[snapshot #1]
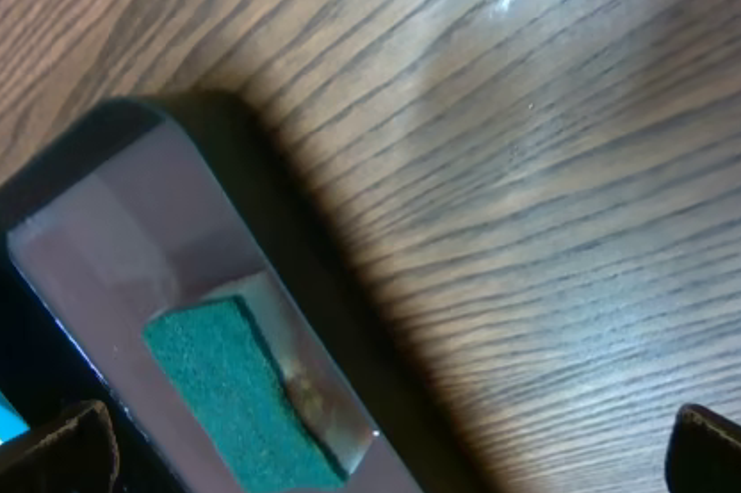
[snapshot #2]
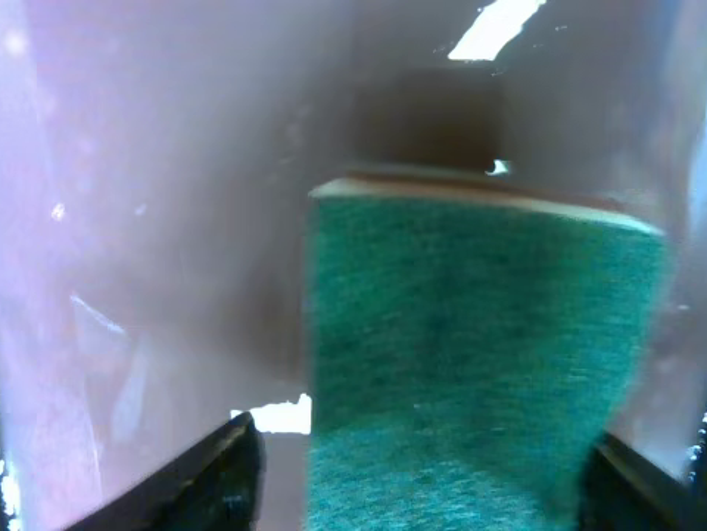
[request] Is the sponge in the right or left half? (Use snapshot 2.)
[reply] right
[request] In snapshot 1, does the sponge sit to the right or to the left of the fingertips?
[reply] left
